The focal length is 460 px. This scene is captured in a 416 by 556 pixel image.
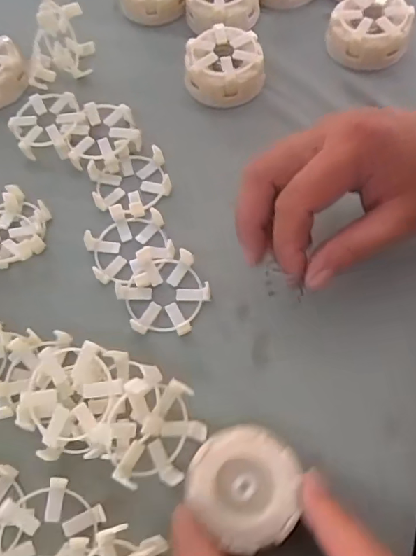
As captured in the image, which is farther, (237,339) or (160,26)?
(160,26)

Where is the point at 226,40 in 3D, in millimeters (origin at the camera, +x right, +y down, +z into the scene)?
(14, -182, 372)

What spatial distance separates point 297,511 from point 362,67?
33.6 centimetres

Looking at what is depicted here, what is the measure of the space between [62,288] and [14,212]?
0.070 meters

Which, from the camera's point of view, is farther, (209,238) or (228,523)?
(209,238)

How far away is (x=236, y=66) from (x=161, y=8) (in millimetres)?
104

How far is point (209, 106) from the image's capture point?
0.380 m

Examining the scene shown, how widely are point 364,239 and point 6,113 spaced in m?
0.303

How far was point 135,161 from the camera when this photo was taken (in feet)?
1.183

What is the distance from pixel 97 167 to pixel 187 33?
16.3 centimetres

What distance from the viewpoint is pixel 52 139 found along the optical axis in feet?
1.149

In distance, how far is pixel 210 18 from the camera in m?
0.396

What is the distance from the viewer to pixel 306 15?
1.383 ft

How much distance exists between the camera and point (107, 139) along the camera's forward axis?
13.75 inches

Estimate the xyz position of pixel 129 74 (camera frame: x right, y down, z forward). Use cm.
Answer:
(-6.5, -16.8, 39.4)

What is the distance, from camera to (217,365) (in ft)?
0.931

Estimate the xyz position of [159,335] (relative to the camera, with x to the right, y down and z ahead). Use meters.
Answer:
(-0.031, 0.038, 0.295)

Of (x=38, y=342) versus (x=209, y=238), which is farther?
(x=209, y=238)

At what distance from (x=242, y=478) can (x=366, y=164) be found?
6.87 inches

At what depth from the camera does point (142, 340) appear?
29.2cm

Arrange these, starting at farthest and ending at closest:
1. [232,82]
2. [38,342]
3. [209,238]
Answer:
1. [232,82]
2. [209,238]
3. [38,342]

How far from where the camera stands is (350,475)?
0.255 metres

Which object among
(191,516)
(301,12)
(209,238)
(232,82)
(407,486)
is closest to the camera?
(191,516)
